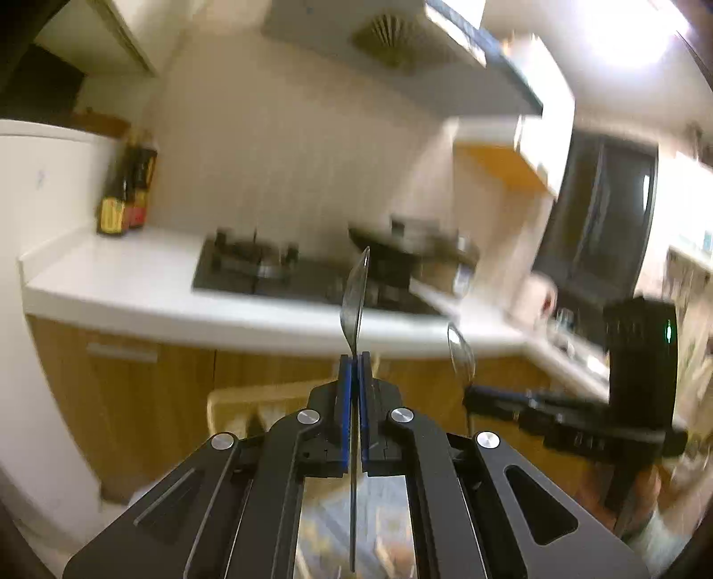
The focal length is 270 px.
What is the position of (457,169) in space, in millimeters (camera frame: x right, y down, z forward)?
(495, -619, 1176)

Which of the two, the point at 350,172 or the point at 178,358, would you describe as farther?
the point at 350,172

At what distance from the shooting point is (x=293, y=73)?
0.706 m

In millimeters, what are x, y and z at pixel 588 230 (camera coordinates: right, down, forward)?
(1451, -414, 1227)

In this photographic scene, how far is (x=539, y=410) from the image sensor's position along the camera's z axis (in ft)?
0.426

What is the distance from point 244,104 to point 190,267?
0.598 metres

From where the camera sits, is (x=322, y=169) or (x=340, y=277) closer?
(x=340, y=277)

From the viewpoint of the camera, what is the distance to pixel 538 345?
92.1 cm

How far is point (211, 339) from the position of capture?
0.384m

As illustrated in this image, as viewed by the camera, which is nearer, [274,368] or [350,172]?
[274,368]

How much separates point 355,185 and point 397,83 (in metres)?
0.473

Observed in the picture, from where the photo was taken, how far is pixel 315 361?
0.506m

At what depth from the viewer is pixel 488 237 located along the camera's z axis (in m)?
1.465

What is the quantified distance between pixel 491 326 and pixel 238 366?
2.839 feet

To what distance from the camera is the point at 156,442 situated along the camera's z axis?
41.6 cm

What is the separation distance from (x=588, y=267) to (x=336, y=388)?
1831mm

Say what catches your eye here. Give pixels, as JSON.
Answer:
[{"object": "clear plastic spoon", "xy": [355, 293]}]

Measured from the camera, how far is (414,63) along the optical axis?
2.097 feet
